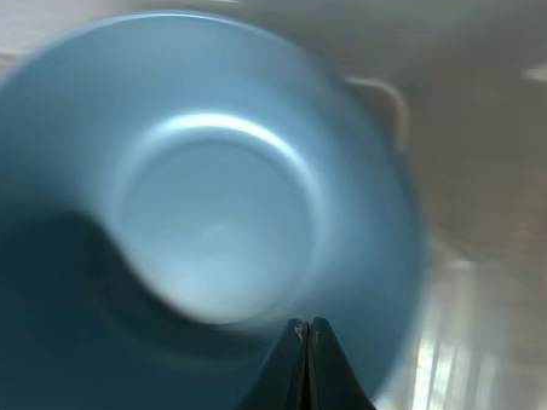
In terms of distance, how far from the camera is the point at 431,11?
211 mm

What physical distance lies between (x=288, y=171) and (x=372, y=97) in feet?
0.213

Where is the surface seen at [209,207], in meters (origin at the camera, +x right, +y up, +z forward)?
(-0.034, -0.001, 0.218)

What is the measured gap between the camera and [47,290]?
185 mm

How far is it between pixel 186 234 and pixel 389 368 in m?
0.124

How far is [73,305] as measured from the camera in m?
0.191

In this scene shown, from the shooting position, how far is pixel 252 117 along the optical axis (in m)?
0.202

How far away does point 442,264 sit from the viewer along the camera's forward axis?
230 mm

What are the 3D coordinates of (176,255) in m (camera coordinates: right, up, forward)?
(-0.053, -0.028, 0.219)

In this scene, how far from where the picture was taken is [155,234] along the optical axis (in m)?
0.218

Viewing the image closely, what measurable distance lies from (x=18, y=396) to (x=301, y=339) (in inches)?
5.34

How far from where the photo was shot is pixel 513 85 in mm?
213

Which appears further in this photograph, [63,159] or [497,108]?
[497,108]

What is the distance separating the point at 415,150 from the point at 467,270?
8.0cm

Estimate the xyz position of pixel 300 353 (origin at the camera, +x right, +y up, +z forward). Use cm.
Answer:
(0.5, -2.8, 7.5)

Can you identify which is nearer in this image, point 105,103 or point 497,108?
point 105,103

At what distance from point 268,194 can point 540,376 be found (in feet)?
0.685

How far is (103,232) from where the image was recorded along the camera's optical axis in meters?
0.210

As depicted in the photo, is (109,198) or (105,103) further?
(109,198)

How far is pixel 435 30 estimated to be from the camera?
0.212 m

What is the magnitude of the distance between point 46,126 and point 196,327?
12.2 centimetres
